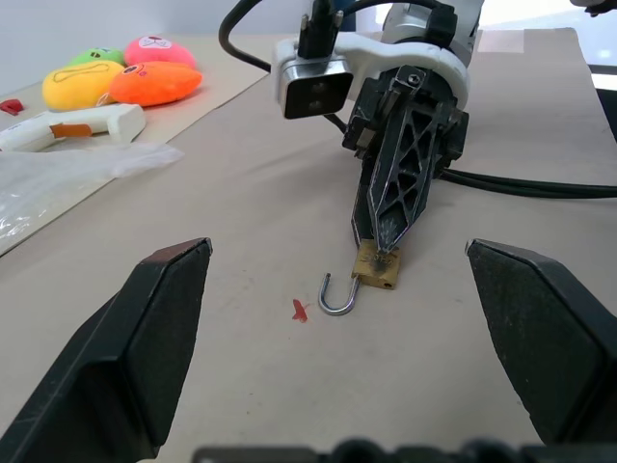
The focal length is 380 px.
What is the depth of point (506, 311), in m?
0.085
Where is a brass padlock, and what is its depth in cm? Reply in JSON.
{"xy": [376, 269], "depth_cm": 19.8}
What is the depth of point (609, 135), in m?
0.296
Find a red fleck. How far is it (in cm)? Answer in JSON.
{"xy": [301, 311], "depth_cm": 19.1}
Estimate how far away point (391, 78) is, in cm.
20.4
